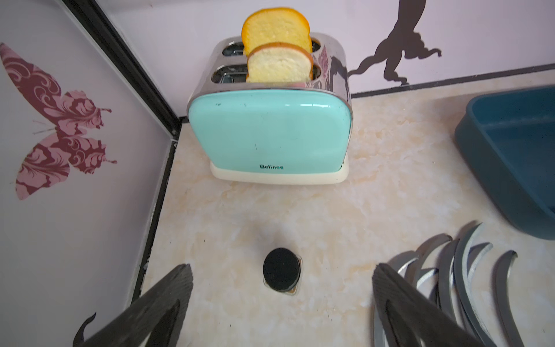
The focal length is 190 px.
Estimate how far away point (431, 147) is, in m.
0.400
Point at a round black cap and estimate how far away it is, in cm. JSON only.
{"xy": [282, 266], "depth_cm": 21.9}
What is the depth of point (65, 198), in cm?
27.8
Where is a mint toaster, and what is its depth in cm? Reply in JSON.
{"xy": [272, 132], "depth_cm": 26.9}
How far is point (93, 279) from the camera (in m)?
0.300
